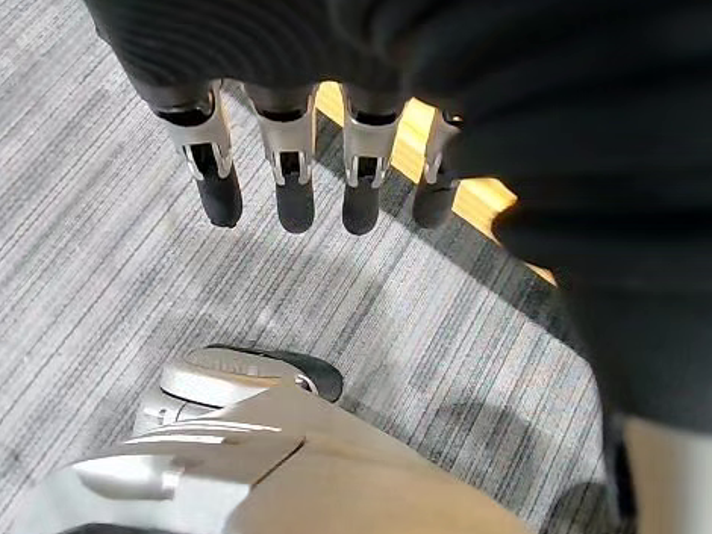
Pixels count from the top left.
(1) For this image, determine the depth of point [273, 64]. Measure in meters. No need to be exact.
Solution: Around 0.08 meters.
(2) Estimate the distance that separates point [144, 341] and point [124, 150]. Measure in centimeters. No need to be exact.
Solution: Somewhere around 24 centimeters.
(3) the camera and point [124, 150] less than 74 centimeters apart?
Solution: Yes.
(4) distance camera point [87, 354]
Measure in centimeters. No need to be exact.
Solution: It's 49 centimeters away.
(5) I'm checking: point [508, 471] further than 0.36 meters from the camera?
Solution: Yes.
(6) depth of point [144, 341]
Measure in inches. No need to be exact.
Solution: 20 inches from the camera.
